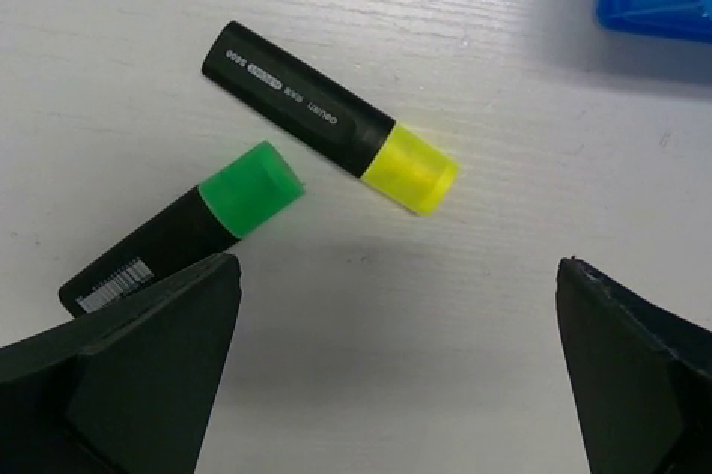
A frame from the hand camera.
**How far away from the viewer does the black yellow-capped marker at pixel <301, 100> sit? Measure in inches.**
8.8 inches.

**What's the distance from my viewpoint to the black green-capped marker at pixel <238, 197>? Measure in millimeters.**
227 millimeters.

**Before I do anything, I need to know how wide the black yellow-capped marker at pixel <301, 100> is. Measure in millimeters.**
25 millimeters.

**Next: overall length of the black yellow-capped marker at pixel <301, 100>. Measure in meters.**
0.103 meters.

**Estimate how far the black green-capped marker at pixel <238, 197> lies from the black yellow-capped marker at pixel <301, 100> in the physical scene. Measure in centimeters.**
4.5 centimeters.

